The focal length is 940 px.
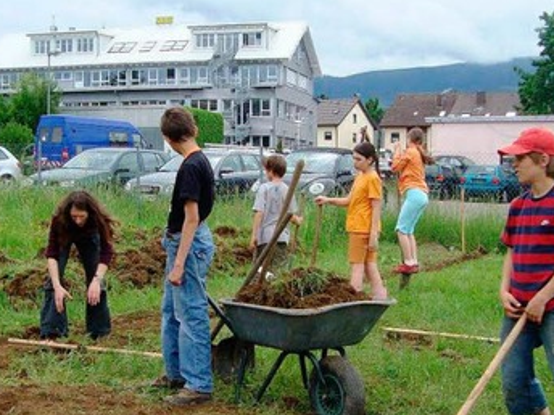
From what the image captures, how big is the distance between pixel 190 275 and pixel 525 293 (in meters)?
2.07

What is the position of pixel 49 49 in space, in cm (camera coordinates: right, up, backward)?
(-1753, 1217, -7300)

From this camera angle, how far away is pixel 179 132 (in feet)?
19.2

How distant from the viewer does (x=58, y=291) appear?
7.32 m

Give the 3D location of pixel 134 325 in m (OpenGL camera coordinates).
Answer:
(-1.32, -1.10, -8.68)

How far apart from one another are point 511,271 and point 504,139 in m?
35.1

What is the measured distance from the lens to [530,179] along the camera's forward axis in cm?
491

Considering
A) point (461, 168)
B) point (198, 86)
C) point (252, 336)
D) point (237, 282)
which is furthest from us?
point (198, 86)

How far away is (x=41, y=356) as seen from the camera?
7.01m

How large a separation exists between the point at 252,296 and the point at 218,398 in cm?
75

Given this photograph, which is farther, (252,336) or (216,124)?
(216,124)

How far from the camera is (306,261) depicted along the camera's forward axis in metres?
13.3

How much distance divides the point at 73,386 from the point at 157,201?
33.0 feet

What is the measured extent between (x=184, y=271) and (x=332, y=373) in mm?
1126

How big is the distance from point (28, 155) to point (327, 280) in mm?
21637

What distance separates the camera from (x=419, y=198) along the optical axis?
11.3 m

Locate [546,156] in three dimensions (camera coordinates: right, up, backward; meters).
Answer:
(1.38, 0.26, -4.87)

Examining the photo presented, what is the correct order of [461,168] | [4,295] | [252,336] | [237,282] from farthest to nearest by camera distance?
[461,168] → [237,282] → [4,295] → [252,336]

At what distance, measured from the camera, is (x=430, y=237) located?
16.3m

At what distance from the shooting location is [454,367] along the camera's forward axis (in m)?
6.87

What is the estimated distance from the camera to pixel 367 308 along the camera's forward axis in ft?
17.8

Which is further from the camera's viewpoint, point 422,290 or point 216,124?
point 216,124
